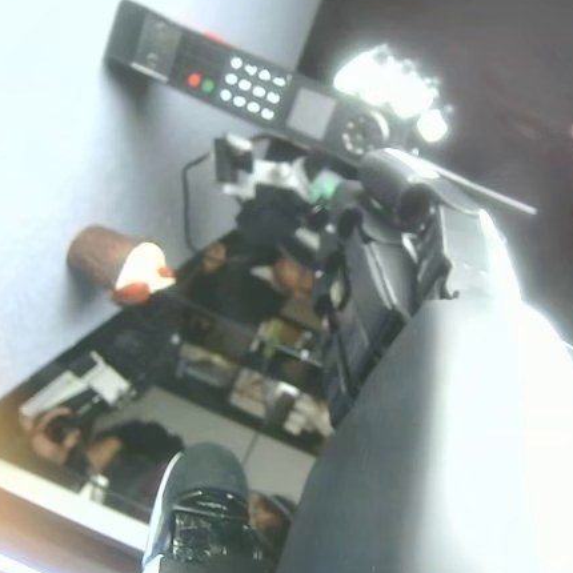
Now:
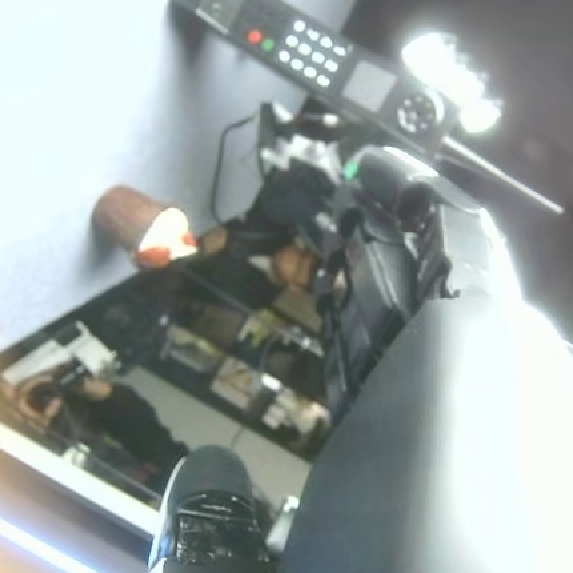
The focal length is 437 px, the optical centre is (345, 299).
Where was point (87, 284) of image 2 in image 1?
[73, 325]
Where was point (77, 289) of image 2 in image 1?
[64, 332]
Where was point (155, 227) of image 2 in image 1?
[129, 264]
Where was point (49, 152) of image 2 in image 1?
[10, 207]
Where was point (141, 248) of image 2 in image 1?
[119, 286]
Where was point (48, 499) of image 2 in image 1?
[63, 537]
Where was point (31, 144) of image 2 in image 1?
out of view
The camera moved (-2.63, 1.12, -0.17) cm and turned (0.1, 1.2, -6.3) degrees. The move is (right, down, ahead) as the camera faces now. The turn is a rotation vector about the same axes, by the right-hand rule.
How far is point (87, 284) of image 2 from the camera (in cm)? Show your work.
Match in image 1: (73, 325)
Lens distortion: small
Without the rotation = (73, 325) rotated by (-0.1, -1.2, 6.3) degrees = (59, 295)
Shift in x = 59 - 87 = -28 px
Pixels from centre = 59 - 345 = -286 px
Depth = (focal length × move right - pixels from centre × move ahead) / shift = (437 × (-2.63) - (-286) × (-0.17)) / (-28) = (-1149.31 - 48.62) / (-28) = -1197.93 / (-28) = 42.8 cm
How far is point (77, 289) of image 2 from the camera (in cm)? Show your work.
Match in image 1: (64, 332)
Lens distortion: small
Without the rotation = (64, 332) rotated by (-0.1, -1.2, 6.3) degrees = (49, 301)
Shift in x = 49 - 77 = -28 px
Pixels from centre = 49 - 345 = -296 px
Depth = (focal length × move right - pixels from centre × move ahead) / shift = (437 × (-2.63) - (-296) × (-0.17)) / (-28) = (-1149.31 - 50.32) / (-28) = -1199.63 / (-28) = 42.8 cm
